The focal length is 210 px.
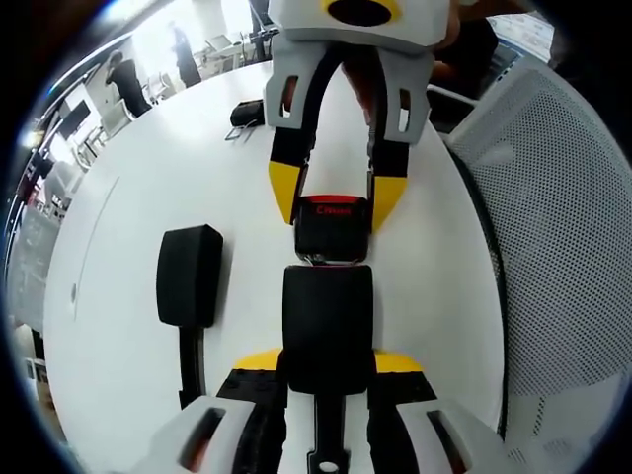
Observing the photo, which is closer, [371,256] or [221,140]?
[371,256]

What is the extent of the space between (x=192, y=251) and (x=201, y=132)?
229 mm

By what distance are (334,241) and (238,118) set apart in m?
0.218

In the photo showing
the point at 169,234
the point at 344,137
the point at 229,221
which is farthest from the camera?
the point at 344,137

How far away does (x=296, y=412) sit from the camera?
4.26 inches

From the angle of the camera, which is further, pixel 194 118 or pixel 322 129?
pixel 194 118

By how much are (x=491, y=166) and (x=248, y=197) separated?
0.252 metres

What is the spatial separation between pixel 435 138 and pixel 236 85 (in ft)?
1.341

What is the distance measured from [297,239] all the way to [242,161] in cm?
12.8

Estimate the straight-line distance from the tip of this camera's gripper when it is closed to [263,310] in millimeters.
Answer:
54

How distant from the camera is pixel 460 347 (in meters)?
0.118

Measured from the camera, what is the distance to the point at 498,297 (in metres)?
0.128

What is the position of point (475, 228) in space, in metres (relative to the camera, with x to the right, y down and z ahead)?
(0.137, -0.021, 0.153)

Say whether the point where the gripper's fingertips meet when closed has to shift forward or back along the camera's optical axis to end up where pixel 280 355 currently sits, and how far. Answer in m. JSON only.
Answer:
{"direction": "back", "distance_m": 0.023}

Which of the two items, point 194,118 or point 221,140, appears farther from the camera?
point 194,118

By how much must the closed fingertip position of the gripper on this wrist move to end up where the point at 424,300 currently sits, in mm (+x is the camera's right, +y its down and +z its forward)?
(67, -23, 18)

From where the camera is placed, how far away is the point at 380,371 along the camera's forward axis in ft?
0.254

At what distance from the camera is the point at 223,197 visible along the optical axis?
0.179m

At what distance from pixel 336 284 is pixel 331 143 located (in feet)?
0.522

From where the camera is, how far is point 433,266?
0.469 feet

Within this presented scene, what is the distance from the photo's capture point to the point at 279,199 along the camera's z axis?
14.0 cm

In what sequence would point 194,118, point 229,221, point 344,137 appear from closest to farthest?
point 229,221
point 344,137
point 194,118

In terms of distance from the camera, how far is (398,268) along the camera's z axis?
14.4 cm

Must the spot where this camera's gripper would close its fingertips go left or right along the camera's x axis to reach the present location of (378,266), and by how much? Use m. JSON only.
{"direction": "right", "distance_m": 0.035}

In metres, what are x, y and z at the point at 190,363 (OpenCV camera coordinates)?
(-0.100, 0.083, 0.114)

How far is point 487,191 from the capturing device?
6.49 inches

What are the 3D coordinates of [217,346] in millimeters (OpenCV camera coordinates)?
(-78, 69, 127)
